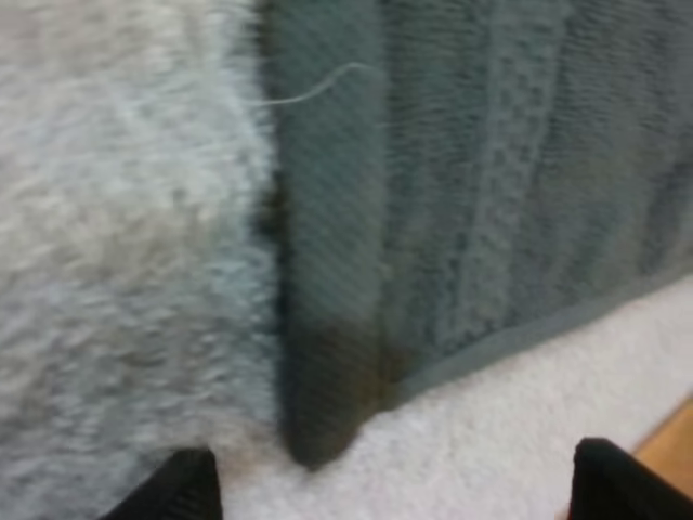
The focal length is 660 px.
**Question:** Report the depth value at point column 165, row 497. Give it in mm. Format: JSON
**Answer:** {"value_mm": 83}

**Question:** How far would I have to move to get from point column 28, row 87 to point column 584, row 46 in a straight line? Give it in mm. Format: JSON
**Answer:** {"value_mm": 117}

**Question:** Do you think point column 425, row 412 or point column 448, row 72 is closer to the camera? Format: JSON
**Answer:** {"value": "point column 448, row 72"}

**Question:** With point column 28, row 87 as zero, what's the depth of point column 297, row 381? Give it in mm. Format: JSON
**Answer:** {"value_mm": 44}

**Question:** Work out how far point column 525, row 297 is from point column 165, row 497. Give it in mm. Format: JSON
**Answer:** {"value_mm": 108}

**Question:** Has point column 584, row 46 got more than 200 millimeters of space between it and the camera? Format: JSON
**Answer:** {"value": false}

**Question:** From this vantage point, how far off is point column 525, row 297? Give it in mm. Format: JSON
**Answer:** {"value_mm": 166}

